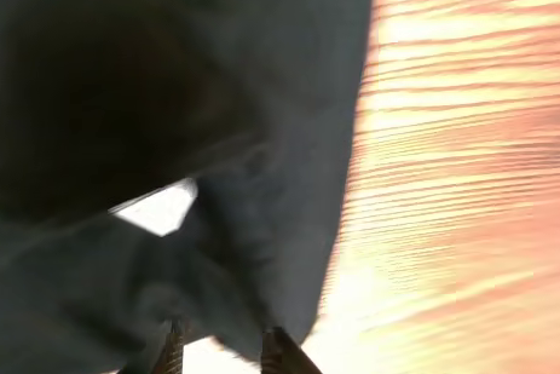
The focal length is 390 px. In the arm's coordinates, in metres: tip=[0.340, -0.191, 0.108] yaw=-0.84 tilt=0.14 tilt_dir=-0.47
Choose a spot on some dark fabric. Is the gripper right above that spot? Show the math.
Dark fabric: pixel (26, 304)
Going straight down, the gripper lands at: (195, 181)
Offset right in the picture ≈ -0.097 m
Offset up in the picture ≈ -0.072 m
Picture right, in the arm's axes = (cos(yaw), sin(yaw)) = (cos(-0.84), sin(-0.84)) = (0.667, -0.745)
Picture up, in the arm's axes = (-sin(yaw), cos(yaw)) = (0.745, 0.667)
Move = offset right * picture right + offset up * picture up = -0.097 * (0.667, -0.745) + (-0.072) * (0.745, 0.667) = (-0.118, 0.024) m
Goal = tip + move = (0.340, -0.191) + (-0.118, 0.024) = (0.222, -0.167) m
Length of the move = sqrt((-0.118)^2 + 0.024^2) = 0.120 m
Lined up (within 0.02 m)? 0.120 >= 0.02, so no
